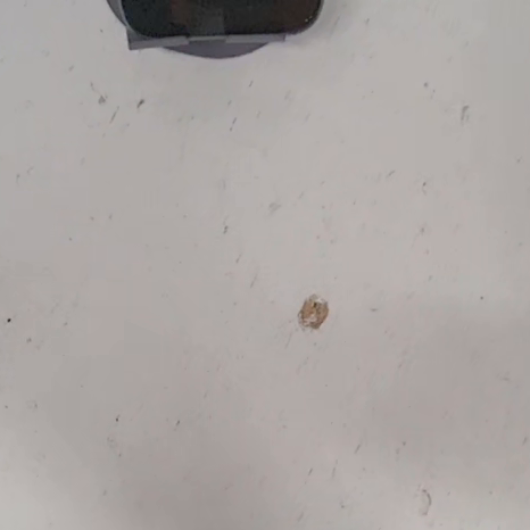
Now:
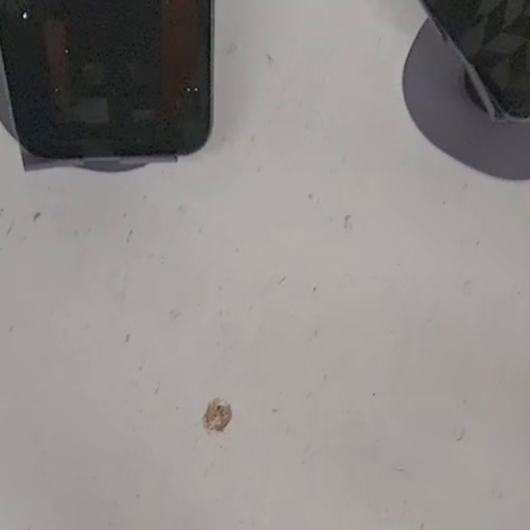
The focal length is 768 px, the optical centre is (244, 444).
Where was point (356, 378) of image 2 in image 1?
[464, 280]
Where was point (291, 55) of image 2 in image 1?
out of view
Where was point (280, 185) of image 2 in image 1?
[393, 74]
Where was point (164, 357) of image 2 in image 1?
[260, 251]
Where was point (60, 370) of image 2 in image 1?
[155, 260]
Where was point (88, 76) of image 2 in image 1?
out of view
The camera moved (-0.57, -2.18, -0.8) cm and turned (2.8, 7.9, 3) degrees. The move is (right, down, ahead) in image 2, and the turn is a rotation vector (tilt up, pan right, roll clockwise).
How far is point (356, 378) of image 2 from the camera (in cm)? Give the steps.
Same point in image 1: (464, 280)
Lens distortion: small, but non-square pixels can throw off triangulation
Depth by eye ≈ 30.6 cm
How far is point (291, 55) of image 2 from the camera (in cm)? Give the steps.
Same point in image 1: out of view, so can't triangulate
Depth by eye ≈ 33.4 cm
